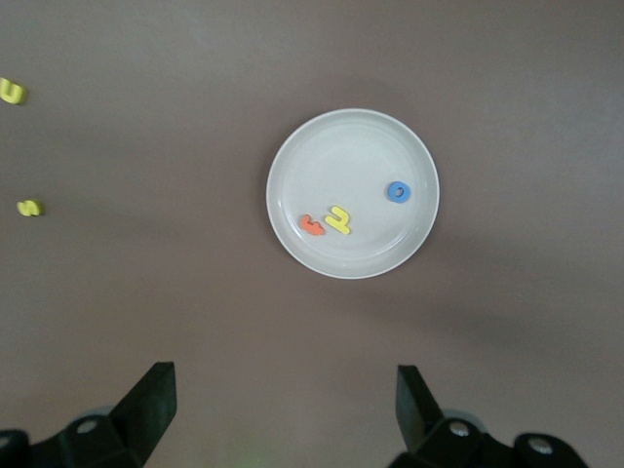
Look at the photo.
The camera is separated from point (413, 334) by fifty centimetres.
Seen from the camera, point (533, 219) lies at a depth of forty-five centimetres.
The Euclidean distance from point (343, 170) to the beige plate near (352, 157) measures two centimetres.
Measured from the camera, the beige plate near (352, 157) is forty-four centimetres away.
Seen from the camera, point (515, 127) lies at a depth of forty-two centimetres.
